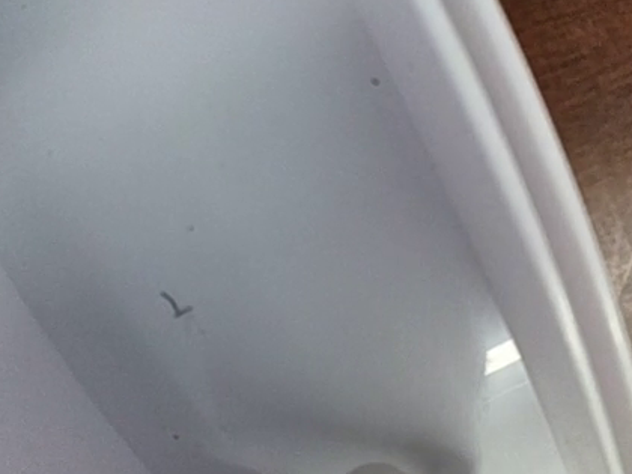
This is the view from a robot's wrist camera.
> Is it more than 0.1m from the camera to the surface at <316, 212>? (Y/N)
N
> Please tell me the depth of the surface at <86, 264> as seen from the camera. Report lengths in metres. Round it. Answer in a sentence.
The surface at <86, 264> appears at a camera distance of 0.08m.
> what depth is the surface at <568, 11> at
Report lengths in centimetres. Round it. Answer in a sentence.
The distance between the lens and the surface at <568, 11> is 7cm.
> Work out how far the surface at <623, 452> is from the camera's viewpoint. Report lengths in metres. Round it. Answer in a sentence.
Measured from the camera, the surface at <623, 452> is 0.09m away.
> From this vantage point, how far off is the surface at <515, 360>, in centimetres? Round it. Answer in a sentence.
Along the camera's viewing axis, the surface at <515, 360> is 8cm out.
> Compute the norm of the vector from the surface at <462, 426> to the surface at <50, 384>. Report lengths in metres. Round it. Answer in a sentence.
The surface at <50, 384> lies at a distance from the surface at <462, 426> of about 0.08m.
